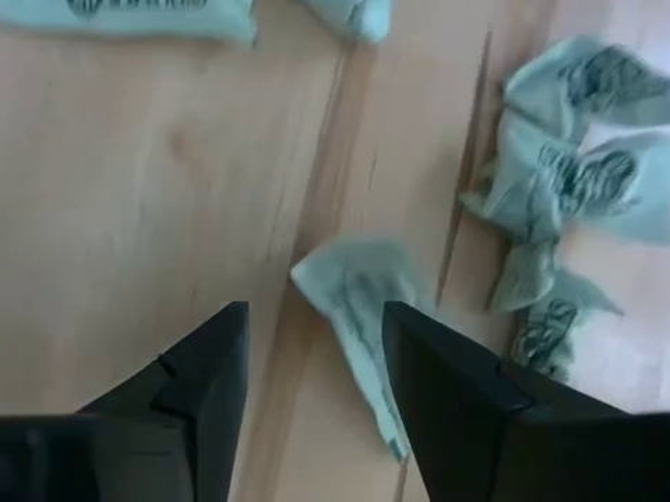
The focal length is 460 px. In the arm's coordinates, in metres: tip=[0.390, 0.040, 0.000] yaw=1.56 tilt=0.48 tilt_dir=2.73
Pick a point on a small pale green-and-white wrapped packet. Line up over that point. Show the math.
Small pale green-and-white wrapped packet: at (359, 310)
Going straight down, the gripper lands at: (324, 324)
Offset right in the picture ≈ 0.010 m
Offset up in the picture ≈ 0.003 m
Picture right, in the arm's axes = (cos(yaw), sin(yaw)) = (cos(1.56), sin(1.56)) = (0.011, 1.000)
Picture up, in the arm's axes = (-sin(yaw), cos(yaw)) = (-1.000, 0.011)
Move = offset right × picture right + offset up × picture up = 0.010 × (0.011, 1.000) + 0.003 × (-1.000, 0.011) = (-0.003, 0.010) m
Target = tip + move = (0.390, 0.040) + (-0.003, 0.010) = (0.387, 0.050) m
Length of the move = √((-0.003)² + 0.010²) = 0.010 m
Lined up before moving (within 0.02 m)? 0.010 < 0.02, so yes
